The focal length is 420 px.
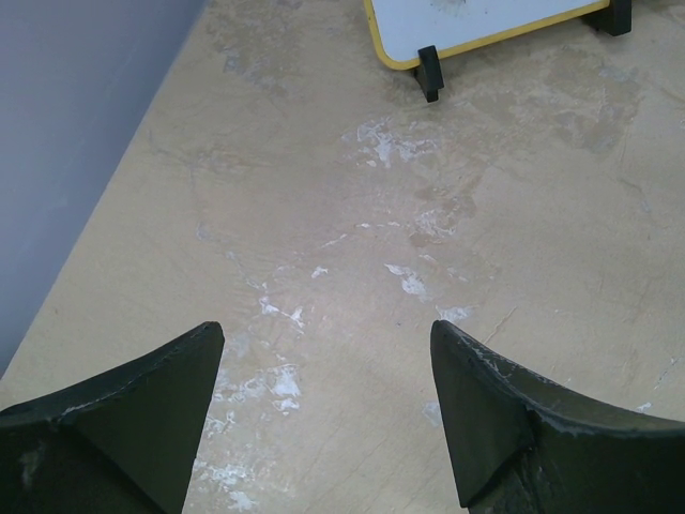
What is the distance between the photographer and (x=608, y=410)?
72 mm

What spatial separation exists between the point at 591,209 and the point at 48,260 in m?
0.459

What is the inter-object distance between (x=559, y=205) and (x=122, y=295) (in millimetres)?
361

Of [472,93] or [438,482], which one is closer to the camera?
[438,482]

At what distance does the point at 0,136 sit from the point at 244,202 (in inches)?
7.16

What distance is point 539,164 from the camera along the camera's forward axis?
0.320 m

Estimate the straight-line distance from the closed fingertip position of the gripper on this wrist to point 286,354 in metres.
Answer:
0.182

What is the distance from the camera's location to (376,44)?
12.39 inches

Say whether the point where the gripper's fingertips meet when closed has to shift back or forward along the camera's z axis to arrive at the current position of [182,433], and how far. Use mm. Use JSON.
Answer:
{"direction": "back", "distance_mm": 38}

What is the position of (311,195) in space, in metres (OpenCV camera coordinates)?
(-0.030, -0.054, 0.344)

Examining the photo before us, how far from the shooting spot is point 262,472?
0.304 m

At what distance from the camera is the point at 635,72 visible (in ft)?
1.062

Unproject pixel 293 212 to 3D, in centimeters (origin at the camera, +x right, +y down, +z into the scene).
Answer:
(-4.5, -4.0, 34.4)

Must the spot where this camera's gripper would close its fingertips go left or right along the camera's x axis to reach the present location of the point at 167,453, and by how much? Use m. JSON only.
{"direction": "left", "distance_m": 0.036}

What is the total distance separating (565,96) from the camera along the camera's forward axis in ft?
1.077

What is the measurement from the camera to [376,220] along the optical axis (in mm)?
331

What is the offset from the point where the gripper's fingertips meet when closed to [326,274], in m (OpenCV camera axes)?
(-0.008, -0.014, 0.180)

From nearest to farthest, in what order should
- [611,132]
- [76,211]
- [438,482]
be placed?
[438,482]
[611,132]
[76,211]

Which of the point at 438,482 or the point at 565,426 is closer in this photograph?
the point at 565,426

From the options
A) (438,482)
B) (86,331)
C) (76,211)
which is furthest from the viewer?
(76,211)

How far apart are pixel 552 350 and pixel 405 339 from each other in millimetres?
103

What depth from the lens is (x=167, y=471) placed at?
0.330 ft

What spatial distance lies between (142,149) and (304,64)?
0.167m

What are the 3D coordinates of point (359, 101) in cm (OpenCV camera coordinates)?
(1.0, -13.7, 35.6)

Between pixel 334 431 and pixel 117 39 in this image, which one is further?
pixel 117 39

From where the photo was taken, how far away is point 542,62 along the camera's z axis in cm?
33.8

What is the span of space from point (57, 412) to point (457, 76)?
35.9 cm
